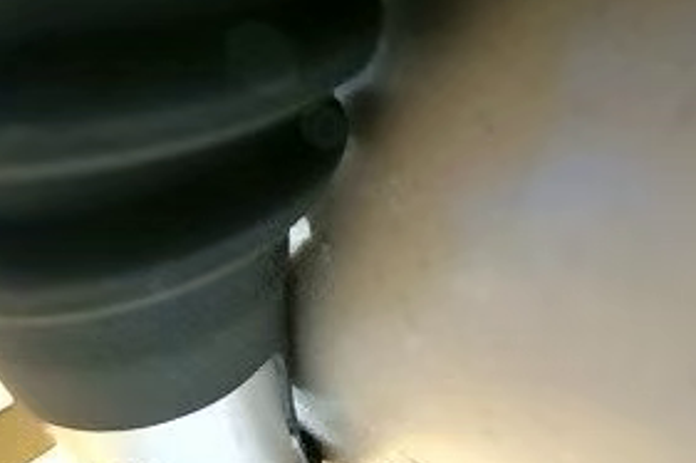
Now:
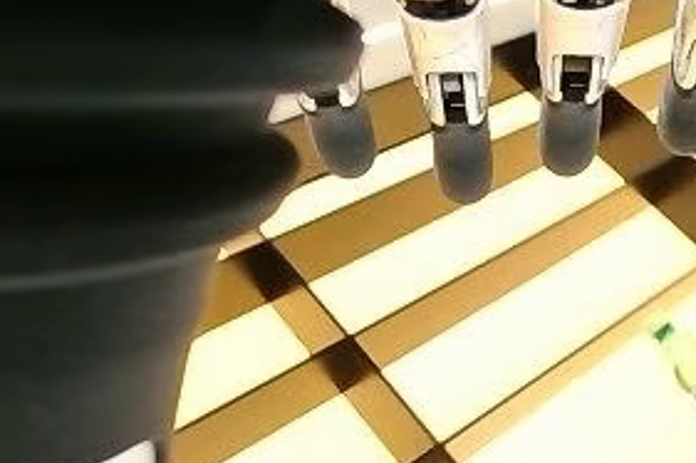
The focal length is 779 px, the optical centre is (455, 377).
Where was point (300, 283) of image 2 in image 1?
hidden
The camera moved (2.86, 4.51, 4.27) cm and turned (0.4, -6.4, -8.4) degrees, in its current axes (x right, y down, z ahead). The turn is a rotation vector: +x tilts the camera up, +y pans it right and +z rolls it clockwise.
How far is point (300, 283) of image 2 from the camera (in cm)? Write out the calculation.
Same point in image 1: hidden, so can't triangulate
Estimated depth: about 96.7 cm
